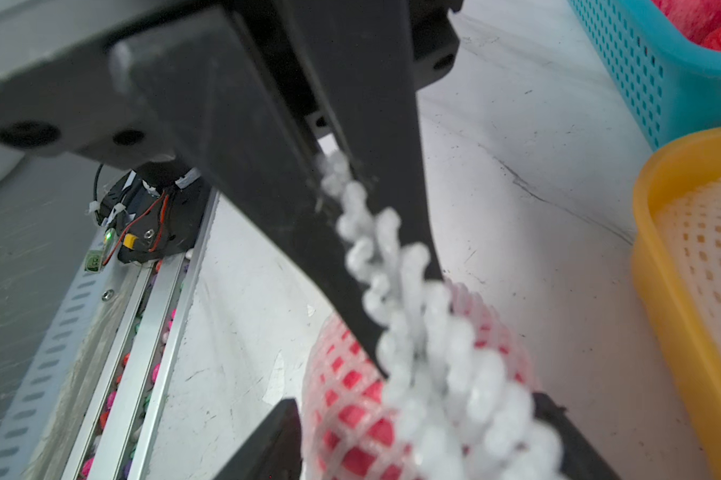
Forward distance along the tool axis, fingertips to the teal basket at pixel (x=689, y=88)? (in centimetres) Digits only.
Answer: 12.7
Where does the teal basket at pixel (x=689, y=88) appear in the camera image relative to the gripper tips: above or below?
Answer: above
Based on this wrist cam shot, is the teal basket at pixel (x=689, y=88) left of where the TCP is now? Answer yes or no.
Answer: no
